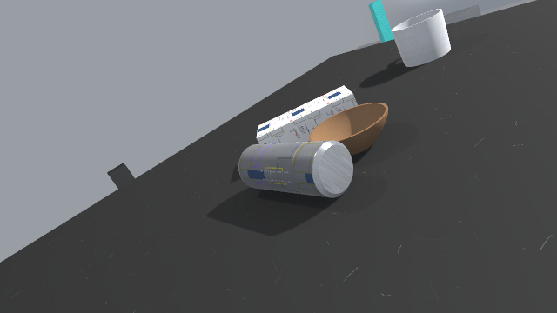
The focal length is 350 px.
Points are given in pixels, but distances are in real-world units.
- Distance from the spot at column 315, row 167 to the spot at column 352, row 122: 154 millimeters
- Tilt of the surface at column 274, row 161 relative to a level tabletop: 42 degrees
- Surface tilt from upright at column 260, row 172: 21 degrees
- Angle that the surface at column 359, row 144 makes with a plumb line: 42 degrees
